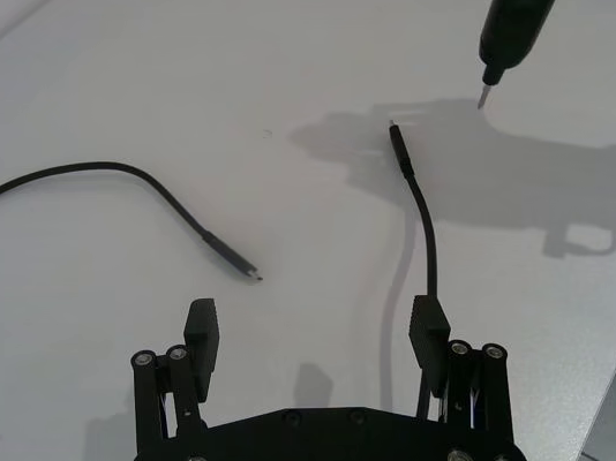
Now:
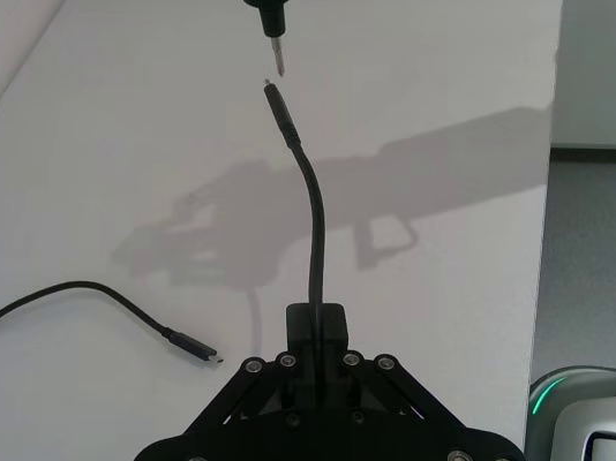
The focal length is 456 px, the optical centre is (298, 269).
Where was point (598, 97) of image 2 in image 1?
out of view
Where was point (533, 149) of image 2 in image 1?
out of view
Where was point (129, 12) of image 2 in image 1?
out of view
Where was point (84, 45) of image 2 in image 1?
out of view
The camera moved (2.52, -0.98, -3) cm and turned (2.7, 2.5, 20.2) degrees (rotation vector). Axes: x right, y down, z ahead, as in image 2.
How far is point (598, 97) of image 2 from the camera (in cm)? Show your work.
Match in image 1: out of view, so can't triangulate
Depth by eye ~ 109.9 cm
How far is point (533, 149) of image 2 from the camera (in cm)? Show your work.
Match in image 1: out of view, so can't triangulate
Depth by eye ~ 33.3 cm
